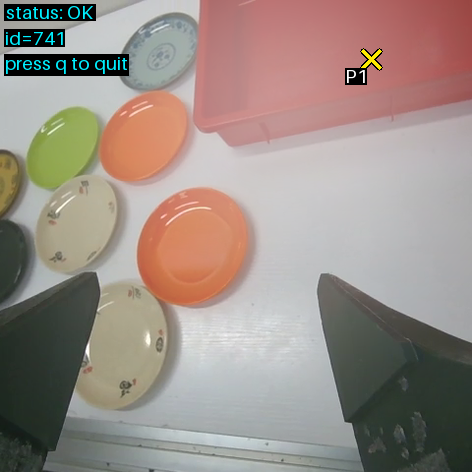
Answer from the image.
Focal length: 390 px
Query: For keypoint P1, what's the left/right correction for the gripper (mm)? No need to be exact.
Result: right: 187 mm
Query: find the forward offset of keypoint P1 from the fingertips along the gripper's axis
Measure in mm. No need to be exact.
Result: 386 mm
